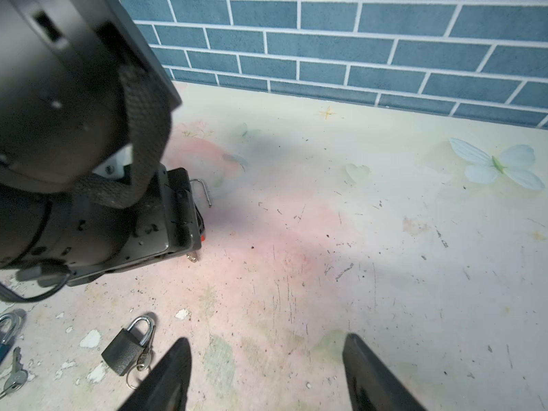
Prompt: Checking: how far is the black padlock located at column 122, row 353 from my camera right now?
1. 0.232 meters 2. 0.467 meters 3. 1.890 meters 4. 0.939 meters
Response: 1

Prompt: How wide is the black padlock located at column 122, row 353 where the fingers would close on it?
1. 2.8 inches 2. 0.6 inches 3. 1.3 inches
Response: 3

